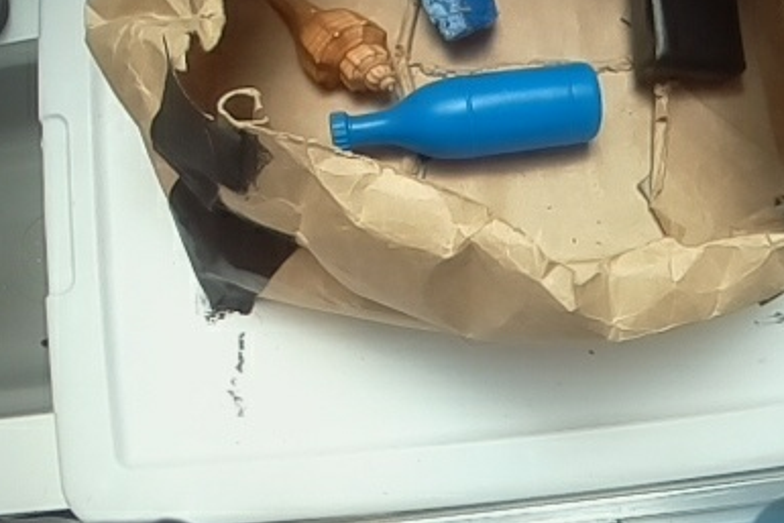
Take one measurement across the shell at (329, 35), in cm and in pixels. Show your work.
Actual size ≈ 3.2 cm
Edge pixels: (315, 82), (339, 8)
Size in pixels = √((339 − 315)² + (82 − 8)²) = 78 px
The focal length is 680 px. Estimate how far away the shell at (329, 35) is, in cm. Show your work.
Depth = focal length × actual size ÷ size in pixels = 680 × 3.2 ÷ 78 = 27.9 cm
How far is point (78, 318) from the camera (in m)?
0.298
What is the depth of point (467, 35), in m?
0.299
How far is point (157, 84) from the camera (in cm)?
19.7
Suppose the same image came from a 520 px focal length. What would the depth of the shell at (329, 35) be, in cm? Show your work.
Depth = focal length × actual size ÷ size in pixels = 520 × 3.2 ÷ 78 = 21.3 cm
